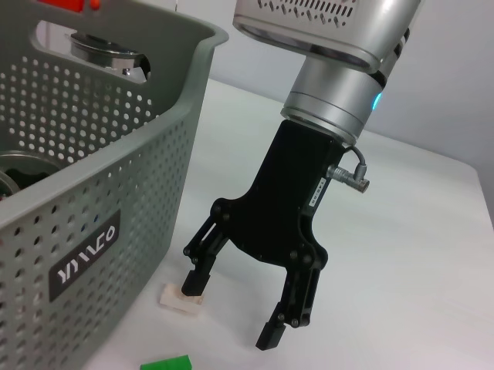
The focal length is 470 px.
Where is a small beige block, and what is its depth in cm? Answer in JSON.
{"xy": [177, 298], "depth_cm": 35.2}
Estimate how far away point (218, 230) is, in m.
0.326
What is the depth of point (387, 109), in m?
0.810
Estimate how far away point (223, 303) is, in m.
0.373
